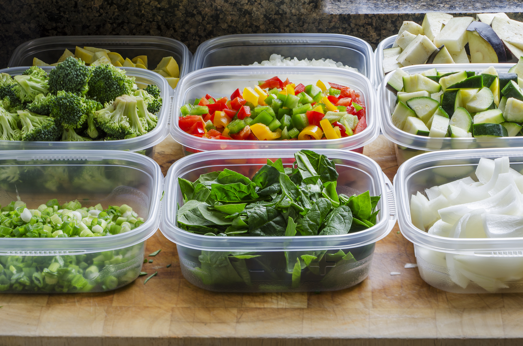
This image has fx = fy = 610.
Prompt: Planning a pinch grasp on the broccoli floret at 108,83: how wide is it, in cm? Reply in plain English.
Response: Side to side, the width of the broccoli floret at 108,83 is about 4.2 centimetres.

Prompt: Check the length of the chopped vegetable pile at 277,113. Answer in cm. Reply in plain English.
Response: The maximum extent of the chopped vegetable pile at 277,113 is roughly 17.6 centimetres.

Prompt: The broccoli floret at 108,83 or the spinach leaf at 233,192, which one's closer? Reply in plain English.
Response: Of the spinach leaf at 233,192 and the broccoli floret at 108,83, the shallower in depth is the spinach leaf.

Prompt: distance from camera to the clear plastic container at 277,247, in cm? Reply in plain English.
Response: In camera coordinates, the clear plastic container at 277,247 has a depth of 43.9 centimetres.

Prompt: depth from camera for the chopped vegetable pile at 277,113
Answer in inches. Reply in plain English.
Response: In this image, the depth of the chopped vegetable pile at 277,113 is roughly 22.6 inches.

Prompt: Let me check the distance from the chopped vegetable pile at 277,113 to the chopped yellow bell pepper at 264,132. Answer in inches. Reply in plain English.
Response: From the chopped vegetable pile at 277,113 to the chopped yellow bell pepper at 264,132 it is 1.2 inches.

